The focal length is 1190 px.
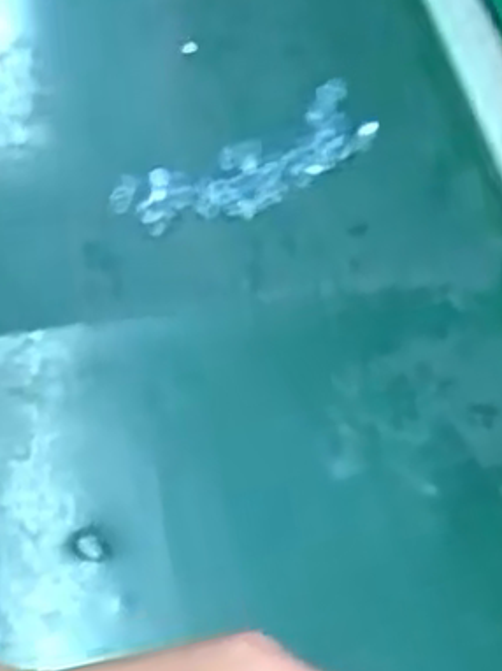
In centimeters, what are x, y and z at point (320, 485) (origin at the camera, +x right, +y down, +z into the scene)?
(2.5, 5.4, 45.3)

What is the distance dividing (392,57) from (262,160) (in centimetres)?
9.7

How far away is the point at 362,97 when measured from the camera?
54.3cm

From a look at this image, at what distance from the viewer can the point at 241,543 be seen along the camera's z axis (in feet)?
1.440

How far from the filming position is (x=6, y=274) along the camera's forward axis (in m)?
0.483

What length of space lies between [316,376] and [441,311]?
0.064 meters

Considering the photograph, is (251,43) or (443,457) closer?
(443,457)

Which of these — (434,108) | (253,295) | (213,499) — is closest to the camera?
(213,499)

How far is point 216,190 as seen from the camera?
508 mm

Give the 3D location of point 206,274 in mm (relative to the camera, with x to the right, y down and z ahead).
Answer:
(-18, -25, 491)

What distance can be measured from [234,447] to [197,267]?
0.080 metres

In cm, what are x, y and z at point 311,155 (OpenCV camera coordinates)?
(2.7, -8.0, 52.4)

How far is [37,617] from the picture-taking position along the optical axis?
0.416m

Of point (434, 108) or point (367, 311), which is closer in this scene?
point (367, 311)

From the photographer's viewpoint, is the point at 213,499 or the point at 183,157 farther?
the point at 183,157

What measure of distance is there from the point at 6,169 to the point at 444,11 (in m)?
0.238

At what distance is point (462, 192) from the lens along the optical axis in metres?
0.534

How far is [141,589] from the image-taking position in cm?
42.6

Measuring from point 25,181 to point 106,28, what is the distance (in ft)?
0.309

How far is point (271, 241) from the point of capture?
0.506 m

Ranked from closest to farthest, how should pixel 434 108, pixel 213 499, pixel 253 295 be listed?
1. pixel 213 499
2. pixel 253 295
3. pixel 434 108

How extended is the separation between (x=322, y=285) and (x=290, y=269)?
1.5 cm

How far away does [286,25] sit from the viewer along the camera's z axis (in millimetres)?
568
